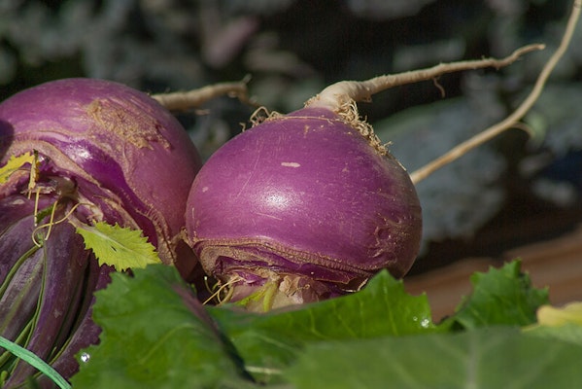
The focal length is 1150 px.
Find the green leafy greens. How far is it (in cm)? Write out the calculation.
Pixel: (118, 245)
Endpoints: (77, 230), (159, 261)
Span in pixels = √((159 - 77)² + (261 - 230)²) = 88 px
Real span ≈ 3.1 cm
Depth = focal length · real span / span in pixels = 1150 · 3.1 / 88 = 40.5 cm
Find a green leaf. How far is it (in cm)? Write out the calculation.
Pixel: (323, 324)
Endpoints: (231, 341), (427, 302)
Span in pixels = √((427 - 231)² + (341 - 302)²) = 200 px
Real span ≈ 5.8 cm
Depth = focal length · real span / span in pixels = 1150 · 5.8 / 200 = 33.4 cm
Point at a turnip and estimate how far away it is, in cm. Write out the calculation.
Pixel: (308, 199)
Endpoints: (209, 272), (538, 45)
Span in pixels = √((538 - 209)² + (272 - 45)²) = 400 px
Real span ≈ 14.5 cm
Depth = focal length · real span / span in pixels = 1150 · 14.5 / 400 = 41.7 cm
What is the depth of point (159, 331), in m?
0.32
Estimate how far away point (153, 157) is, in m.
0.45
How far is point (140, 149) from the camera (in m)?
0.44
